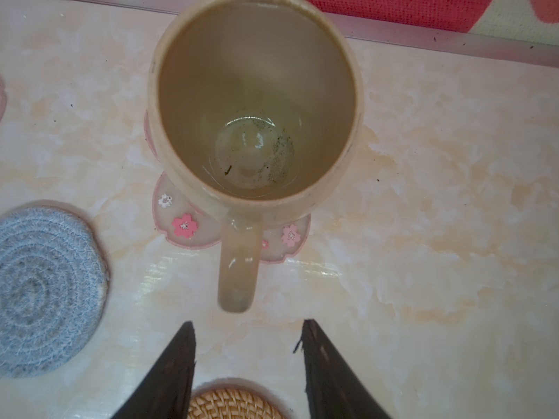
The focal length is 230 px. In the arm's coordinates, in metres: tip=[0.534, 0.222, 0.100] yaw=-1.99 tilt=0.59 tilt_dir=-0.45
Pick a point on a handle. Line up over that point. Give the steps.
Handle: pixel (241, 230)
Where the gripper would land: (243, 287)
Gap right in the image ≈ -0.001 m
Gap up in the image ≈ 0.039 m
Image right, in the arm's axes = (cos(yaw), sin(yaw)) = (cos(-1.99), sin(-1.99)) = (-0.407, -0.913)
Image up, in the arm's axes = (-sin(yaw), cos(yaw)) = (0.913, -0.407)
Move = gap right × image right + gap up × image up = -0.001 × (-0.407, -0.913) + 0.039 × (0.913, -0.407) = (0.036, -0.015) m
Target = tip + move = (0.534, 0.222) + (0.036, -0.015) = (0.570, 0.207) m
Distance to move = √(0.036² + (-0.015)²) = 0.039 m
Lined up already (within 0.02 m)? 0.039 ≥ 0.02, so no
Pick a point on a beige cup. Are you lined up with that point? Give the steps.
Beige cup: pixel (278, 153)
Where the gripper would land: (243, 287)
Gap right in the image ≈ 0.026 m
Gap up in the image ≈ 0.094 m
Image right, in the arm's axes = (cos(yaw), sin(yaw)) = (cos(-1.99), sin(-1.99)) = (-0.407, -0.913)
Image up, in the arm's axes = (-sin(yaw), cos(yaw)) = (0.913, -0.407)
Move = gap right × image right + gap up × image up = 0.026 × (-0.407, -0.913) + 0.094 × (0.913, -0.407) = (0.075, -0.062) m
Target = tip + move = (0.534, 0.222) + (0.075, -0.062) = (0.609, 0.160) m
Distance to move = √(0.075² + (-0.062)²) = 0.097 m
Lined up (within 0.02 m)? 0.097 ≥ 0.02, so no
